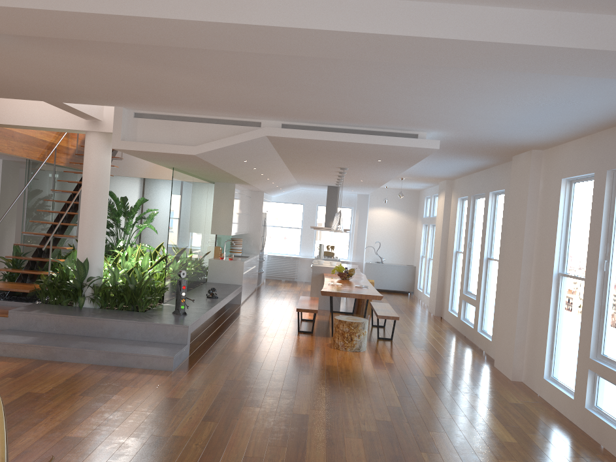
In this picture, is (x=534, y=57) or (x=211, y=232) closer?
(x=534, y=57)

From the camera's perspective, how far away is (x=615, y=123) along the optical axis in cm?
492

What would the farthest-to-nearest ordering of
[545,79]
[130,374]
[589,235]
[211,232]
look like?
[211,232]
[130,374]
[589,235]
[545,79]

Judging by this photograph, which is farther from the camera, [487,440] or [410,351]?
[410,351]

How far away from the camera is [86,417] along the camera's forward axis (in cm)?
451

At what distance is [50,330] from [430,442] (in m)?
4.47

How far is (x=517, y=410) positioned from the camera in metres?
5.60

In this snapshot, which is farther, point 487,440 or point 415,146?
point 415,146

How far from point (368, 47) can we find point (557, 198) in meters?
3.89

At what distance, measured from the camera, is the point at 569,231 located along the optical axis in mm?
6063

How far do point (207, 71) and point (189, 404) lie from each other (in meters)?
2.80

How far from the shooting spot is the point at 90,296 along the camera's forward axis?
7.30 m

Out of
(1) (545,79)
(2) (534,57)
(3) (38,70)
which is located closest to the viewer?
(2) (534,57)

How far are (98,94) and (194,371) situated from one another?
294 cm

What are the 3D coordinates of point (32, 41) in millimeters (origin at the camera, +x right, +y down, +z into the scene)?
(-1817, -1251, 3832)

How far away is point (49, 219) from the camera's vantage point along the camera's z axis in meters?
9.68

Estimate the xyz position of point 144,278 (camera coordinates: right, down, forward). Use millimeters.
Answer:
(-2065, 597, 7295)

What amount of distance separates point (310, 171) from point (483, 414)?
5595 millimetres

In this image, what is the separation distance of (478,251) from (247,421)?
19.2 ft

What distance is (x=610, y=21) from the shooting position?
2.85 meters

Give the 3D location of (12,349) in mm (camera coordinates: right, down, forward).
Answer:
(-3099, 1242, 6063)

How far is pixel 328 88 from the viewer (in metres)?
4.48

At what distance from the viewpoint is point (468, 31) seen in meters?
2.87
